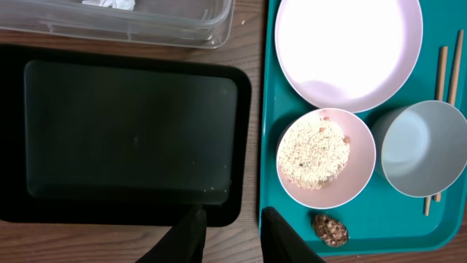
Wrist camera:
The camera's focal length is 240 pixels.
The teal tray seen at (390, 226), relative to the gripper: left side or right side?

right

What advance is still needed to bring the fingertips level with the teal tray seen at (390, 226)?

18.3 centimetres

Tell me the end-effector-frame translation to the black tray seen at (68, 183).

20.5 centimetres left; 11.3 centimetres down; 16.2 centimetres forward

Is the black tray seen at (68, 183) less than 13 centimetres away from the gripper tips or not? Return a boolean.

false

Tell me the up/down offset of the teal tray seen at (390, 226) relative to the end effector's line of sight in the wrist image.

20.8 centimetres down

